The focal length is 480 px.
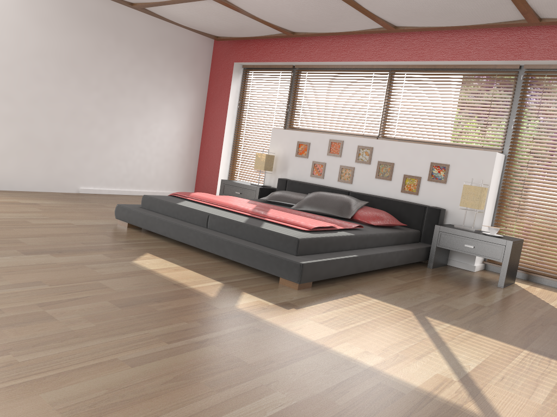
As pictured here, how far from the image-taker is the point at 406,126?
557 centimetres

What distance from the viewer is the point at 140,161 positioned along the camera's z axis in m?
6.76

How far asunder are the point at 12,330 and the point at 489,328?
2.60 m

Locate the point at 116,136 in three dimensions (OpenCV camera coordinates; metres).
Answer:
(-2.15, -0.96, 6.41)

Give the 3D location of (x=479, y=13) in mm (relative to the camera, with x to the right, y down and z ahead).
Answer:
(1762, -1714, 4228)

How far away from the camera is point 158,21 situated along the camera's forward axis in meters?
6.56

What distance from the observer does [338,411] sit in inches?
66.8

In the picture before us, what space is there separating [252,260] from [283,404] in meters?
1.74

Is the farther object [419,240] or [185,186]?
[185,186]

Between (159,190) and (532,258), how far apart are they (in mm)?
4923

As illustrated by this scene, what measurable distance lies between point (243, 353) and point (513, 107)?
4.13m

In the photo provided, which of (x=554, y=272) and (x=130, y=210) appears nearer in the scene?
(x=130, y=210)

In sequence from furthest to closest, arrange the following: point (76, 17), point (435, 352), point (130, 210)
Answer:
1. point (76, 17)
2. point (130, 210)
3. point (435, 352)

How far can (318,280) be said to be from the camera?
11.5 ft

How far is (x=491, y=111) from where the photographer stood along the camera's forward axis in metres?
5.04

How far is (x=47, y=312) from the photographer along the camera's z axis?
2181 mm

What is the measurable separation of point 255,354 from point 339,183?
3.95 metres

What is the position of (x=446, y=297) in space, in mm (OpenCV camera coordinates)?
(1253, 662, 3590)

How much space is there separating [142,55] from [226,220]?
374 cm

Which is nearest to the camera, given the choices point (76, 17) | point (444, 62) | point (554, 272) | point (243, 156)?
point (554, 272)

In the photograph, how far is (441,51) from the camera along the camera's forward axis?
202 inches

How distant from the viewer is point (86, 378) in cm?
166
